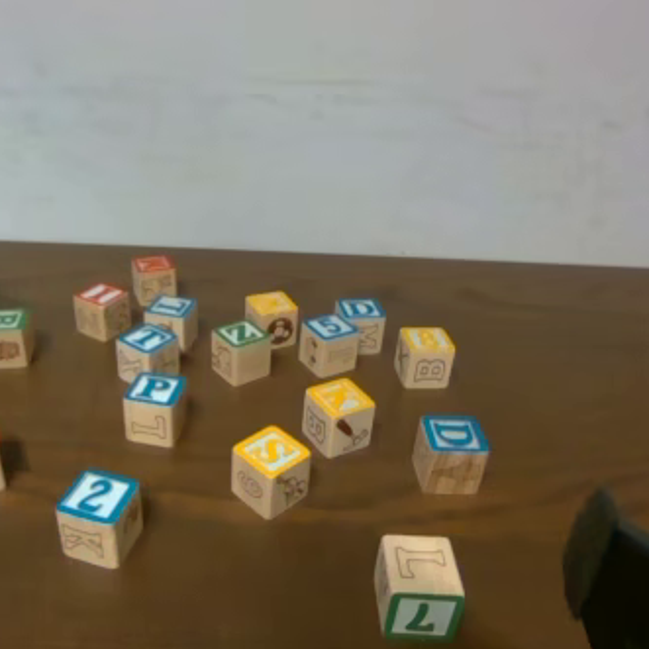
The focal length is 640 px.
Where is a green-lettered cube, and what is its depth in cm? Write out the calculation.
Position in the image: (416, 569)
Edge pixels: (419, 536), (419, 638)
Apparent span = 638 - 536 = 102 px
True span ≈ 4.1 cm
Distance = focal length · true span / apparent span = 640 · 4.1 / 102 = 25.7 cm
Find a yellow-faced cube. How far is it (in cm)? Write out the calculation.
Position in the image: (269, 457)
Edge pixels: (240, 441), (298, 499)
Apparent span = √((298 - 240)² + (499 - 441)²) = 82 px
True span ≈ 4.1 cm
Distance = focal length · true span / apparent span = 640 · 4.1 / 82 = 32.0 cm
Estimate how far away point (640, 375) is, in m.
0.434
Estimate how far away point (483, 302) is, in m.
0.525
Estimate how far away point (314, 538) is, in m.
0.309
